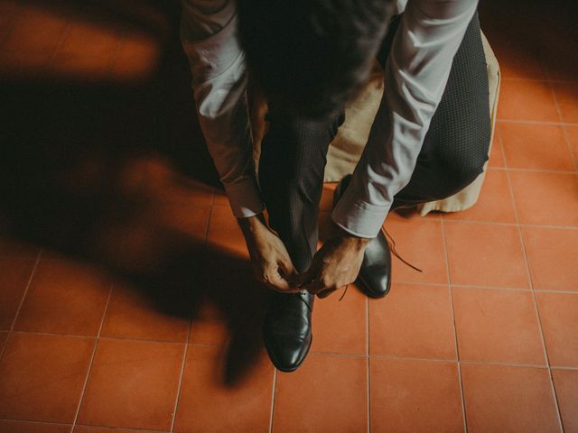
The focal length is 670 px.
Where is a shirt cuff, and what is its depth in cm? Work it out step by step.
Location: (359, 217)
Endpoints: (331, 212), (382, 222)
Apparent span = √((382 - 331)² + (222 - 212)²) = 52 px
Real span ≈ 9.3 cm
Distance = focal length · real span / apparent span = 670 · 9.3 / 52 = 119.8 cm
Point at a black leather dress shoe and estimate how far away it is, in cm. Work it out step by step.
Location: (371, 258)
Endpoints: (344, 177), (384, 295)
Apparent span = √((384 - 344)² + (295 - 177)²) = 125 px
Real span ≈ 28.0 cm
Distance = focal length · real span / apparent span = 670 · 28.0 / 125 = 150.1 cm
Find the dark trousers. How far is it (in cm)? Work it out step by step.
Location: (430, 171)
Endpoints: (265, 202), (488, 99)
Apparent span = √((488 - 265)² + (202 - 99)²) = 246 px
Real span ≈ 46.7 cm
Distance = focal length · real span / apparent span = 670 · 46.7 / 246 = 127.2 cm
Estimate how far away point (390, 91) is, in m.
1.12
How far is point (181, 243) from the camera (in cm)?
157.8
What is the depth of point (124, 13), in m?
2.03
